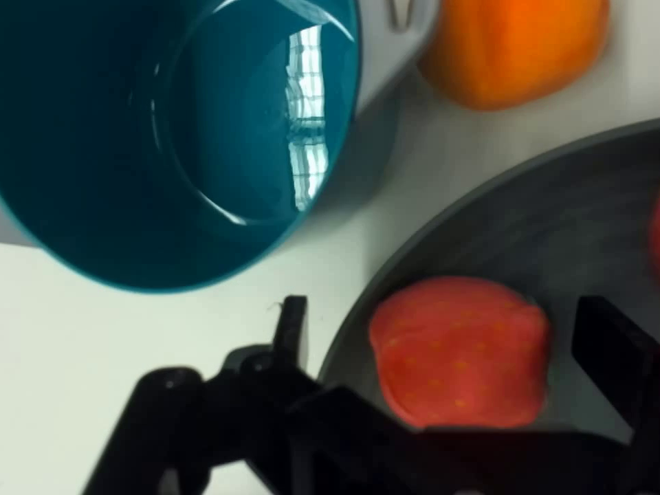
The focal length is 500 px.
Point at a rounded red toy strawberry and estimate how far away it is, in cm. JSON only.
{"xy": [460, 361], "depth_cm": 13.7}
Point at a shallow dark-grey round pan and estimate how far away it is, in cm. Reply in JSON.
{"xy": [539, 250], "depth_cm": 16.9}
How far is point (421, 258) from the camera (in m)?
0.16
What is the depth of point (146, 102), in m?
0.20
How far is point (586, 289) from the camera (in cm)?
17.1
